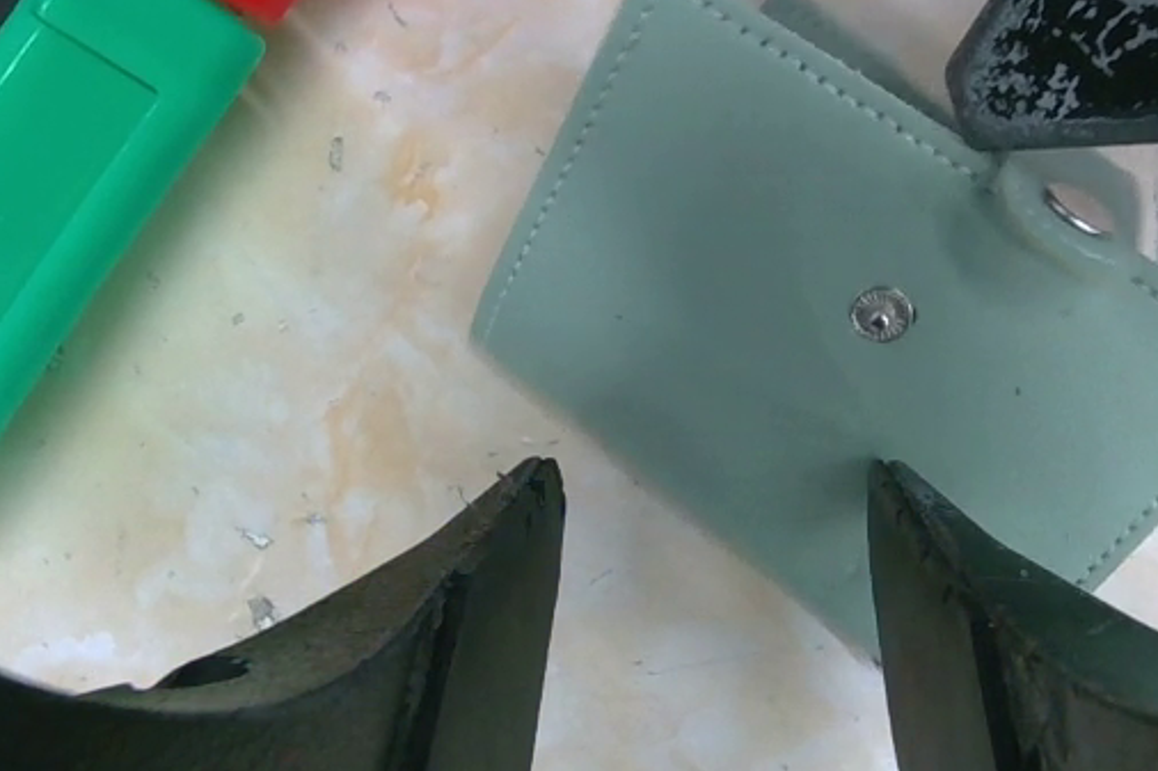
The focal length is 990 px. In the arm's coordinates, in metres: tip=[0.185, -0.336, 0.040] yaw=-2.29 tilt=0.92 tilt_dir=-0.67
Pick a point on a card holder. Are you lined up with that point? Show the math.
Card holder: at (765, 223)
Where the gripper would land if lowered vertically: (718, 479)
Error right in the image ≈ 0.008 m
Error up in the image ≈ 0.041 m
Image right, in the arm's axes = (cos(yaw), sin(yaw)) = (cos(-2.29), sin(-2.29)) = (-0.659, -0.752)
Image up, in the arm's axes = (-sin(yaw), cos(yaw)) = (0.752, -0.659)
Move = error right × image right + error up × image up = 0.008 × (-0.659, -0.752) + 0.041 × (0.752, -0.659) = (0.026, -0.033) m
Goal = tip + move = (0.185, -0.336) + (0.026, -0.033) = (0.211, -0.369) m
Distance to move = √(0.026² + (-0.033)²) = 0.042 m
Lined up (within 0.02 m)? 0.042 ≥ 0.02, so no
